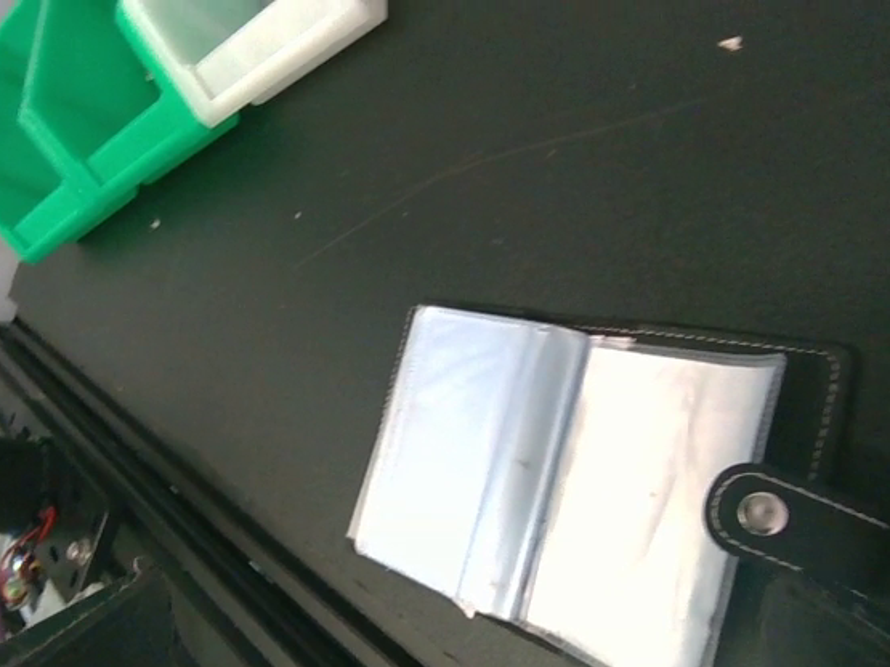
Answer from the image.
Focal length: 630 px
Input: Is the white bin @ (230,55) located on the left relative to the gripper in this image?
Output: Yes
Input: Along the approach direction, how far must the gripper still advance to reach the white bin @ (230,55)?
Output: Looks like 281 millimeters.
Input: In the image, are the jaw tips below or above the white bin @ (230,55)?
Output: In the image, the jaw tips are below the white bin @ (230,55).
